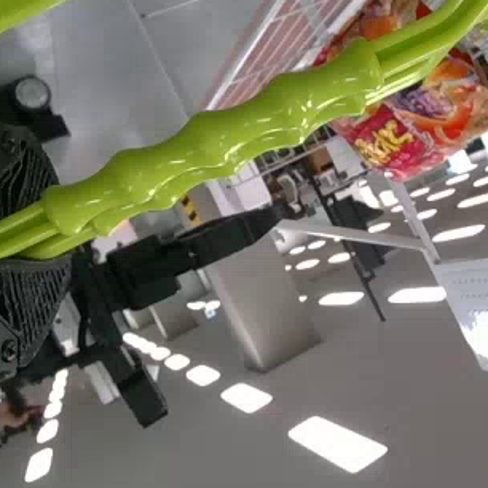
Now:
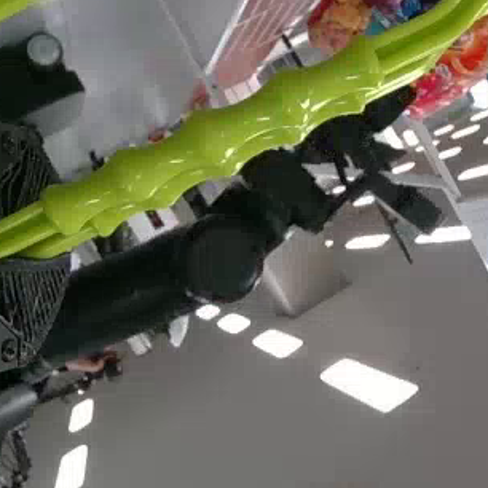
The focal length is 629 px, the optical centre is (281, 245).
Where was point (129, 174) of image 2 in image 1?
moved
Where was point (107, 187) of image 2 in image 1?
moved
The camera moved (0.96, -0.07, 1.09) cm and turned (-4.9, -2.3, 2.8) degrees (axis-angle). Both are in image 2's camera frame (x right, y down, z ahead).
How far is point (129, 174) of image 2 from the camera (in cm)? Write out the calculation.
Same point in image 1: it moved, so can't triangulate
Depth ~ 16.4 cm
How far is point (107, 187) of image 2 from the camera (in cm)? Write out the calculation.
Same point in image 1: it moved, so can't triangulate
Depth ~ 16.5 cm
